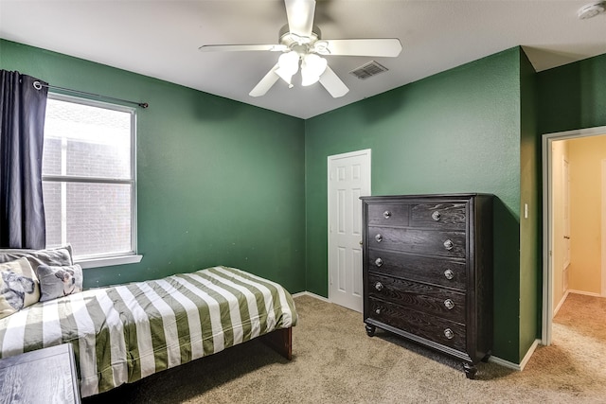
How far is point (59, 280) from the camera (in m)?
2.107
